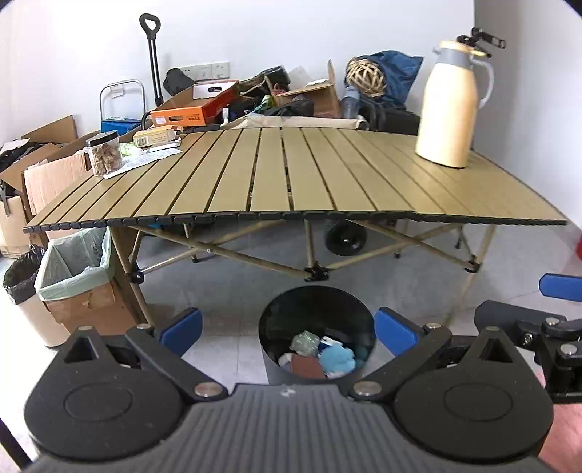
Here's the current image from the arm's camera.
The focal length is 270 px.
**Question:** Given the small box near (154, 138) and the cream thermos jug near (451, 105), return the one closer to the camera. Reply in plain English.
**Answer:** It looks like the cream thermos jug is nearer.

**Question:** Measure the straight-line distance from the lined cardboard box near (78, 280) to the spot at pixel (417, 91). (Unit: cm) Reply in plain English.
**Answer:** Just about 166.6 centimeters.

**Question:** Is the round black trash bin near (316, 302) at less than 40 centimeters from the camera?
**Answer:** No.

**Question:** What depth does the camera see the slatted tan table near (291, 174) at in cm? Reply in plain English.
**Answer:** It's 47.4 centimeters away.

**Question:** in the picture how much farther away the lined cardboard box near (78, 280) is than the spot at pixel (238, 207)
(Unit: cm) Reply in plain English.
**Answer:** That's about 8.9 centimeters.

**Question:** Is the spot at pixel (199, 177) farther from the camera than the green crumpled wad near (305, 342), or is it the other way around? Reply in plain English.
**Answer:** the green crumpled wad near (305, 342)

